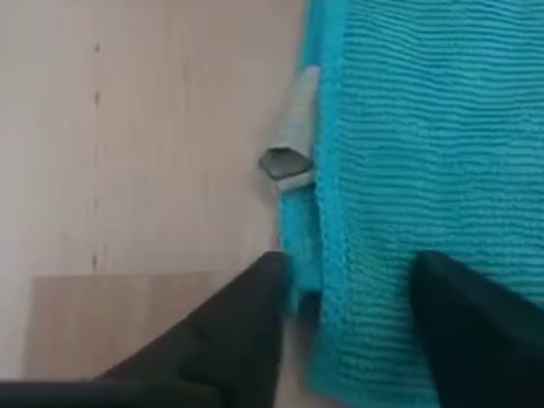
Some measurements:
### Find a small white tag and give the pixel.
296,144

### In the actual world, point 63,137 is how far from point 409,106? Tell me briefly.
About 7.6 centimetres apart.

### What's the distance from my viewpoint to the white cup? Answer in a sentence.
I can't find the white cup in this picture.

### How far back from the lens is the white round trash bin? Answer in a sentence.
There isn't a white round trash bin in this view.

